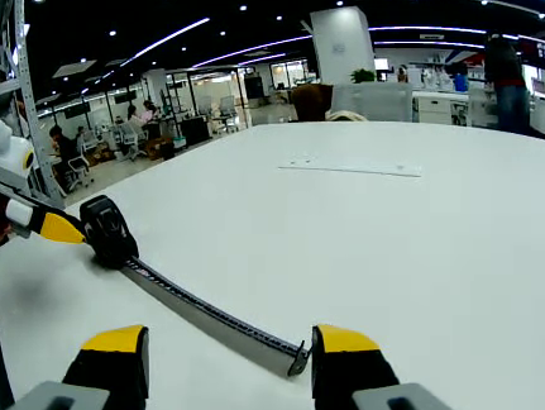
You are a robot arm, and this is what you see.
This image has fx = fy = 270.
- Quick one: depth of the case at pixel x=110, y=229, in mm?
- The case at pixel x=110, y=229 sits 279 mm from the camera.
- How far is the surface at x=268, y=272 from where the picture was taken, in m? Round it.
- The surface at x=268, y=272 appears at a camera distance of 0.26 m.
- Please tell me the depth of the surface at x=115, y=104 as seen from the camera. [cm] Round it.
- The estimated depth of the surface at x=115, y=104 from the camera is 492 cm.
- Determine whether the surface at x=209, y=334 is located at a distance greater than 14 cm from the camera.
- yes
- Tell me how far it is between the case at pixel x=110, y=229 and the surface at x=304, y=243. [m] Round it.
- The 3D distance between the case at pixel x=110, y=229 and the surface at x=304, y=243 comes to 0.23 m.
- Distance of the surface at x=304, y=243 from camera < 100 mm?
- no
